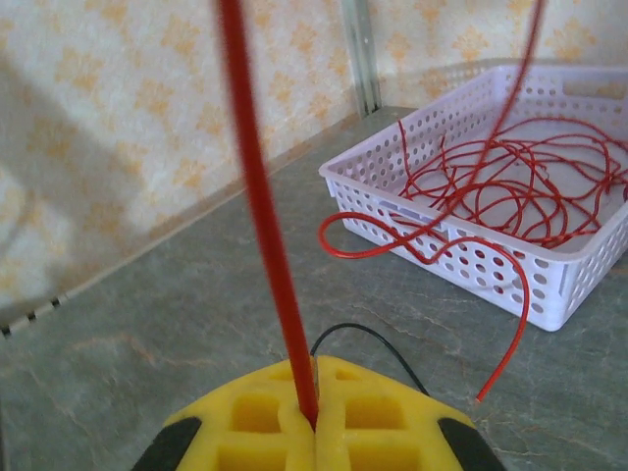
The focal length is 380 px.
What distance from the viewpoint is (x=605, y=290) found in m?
0.297

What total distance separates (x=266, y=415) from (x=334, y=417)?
0.015m

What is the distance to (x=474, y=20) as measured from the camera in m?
0.571

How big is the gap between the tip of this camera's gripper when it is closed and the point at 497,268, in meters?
0.226

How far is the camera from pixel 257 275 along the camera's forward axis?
41.6cm

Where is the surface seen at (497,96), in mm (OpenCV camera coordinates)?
(254, -192, 539)

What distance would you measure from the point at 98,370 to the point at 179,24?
45.8 cm

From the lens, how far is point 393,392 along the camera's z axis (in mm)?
72

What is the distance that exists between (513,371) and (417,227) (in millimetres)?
128

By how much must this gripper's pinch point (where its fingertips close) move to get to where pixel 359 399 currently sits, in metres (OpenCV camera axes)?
(0.007, -0.004, -0.023)

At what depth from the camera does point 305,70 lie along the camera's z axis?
691 mm

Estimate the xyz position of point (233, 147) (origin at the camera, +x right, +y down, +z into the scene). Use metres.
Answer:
(-0.143, -0.143, 0.646)

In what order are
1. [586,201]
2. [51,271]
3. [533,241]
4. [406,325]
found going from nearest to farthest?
[406,325] → [533,241] → [586,201] → [51,271]

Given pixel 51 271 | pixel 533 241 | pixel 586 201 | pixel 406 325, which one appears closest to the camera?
pixel 406 325

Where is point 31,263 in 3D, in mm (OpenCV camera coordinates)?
(-385, 42, 511)

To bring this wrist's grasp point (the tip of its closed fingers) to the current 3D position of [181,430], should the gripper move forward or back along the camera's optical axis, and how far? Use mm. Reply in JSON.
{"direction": "back", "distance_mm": 33}

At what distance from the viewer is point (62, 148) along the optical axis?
493 millimetres

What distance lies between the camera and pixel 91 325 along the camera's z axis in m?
0.415

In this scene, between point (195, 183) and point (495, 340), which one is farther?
point (195, 183)

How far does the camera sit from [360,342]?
313 mm

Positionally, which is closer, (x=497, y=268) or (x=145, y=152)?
(x=497, y=268)

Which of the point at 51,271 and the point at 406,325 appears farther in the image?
the point at 51,271

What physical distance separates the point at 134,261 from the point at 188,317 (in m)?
0.163

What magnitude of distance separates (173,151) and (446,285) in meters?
0.451

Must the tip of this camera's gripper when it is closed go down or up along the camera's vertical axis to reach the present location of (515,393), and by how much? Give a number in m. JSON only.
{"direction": "down", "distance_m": 0.072}

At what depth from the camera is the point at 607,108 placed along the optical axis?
44.8cm

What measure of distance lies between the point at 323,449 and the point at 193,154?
1.993 ft
